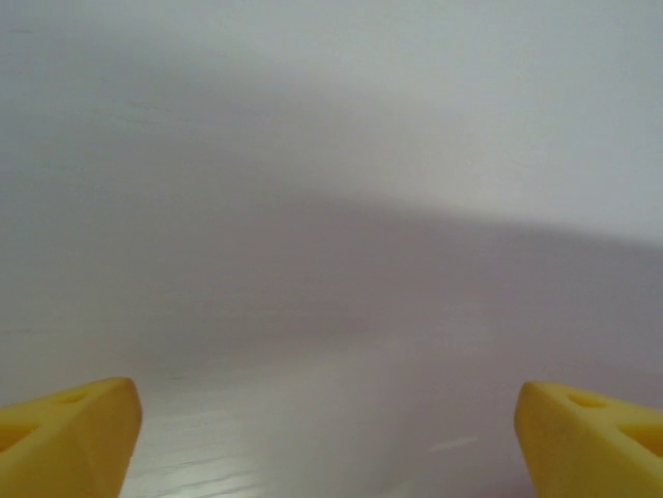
Q1. Is the gap between the camera and the spot at (583, 203) smaller than 10 cm?
A1. No.

Q2. What's the depth of the spot at (70, 299) in this frame?
A2. The depth is 10.6 cm.

Q3. The spot at (393, 251): less than 11 cm from camera?
A3. No.

Q4. From the spot at (175, 340), how far is the spot at (310, 328)?
A4. approx 4.4 cm

Q5. I want to know how far the spot at (105, 25) is from the camera.
A5. Close to 11.2 cm.

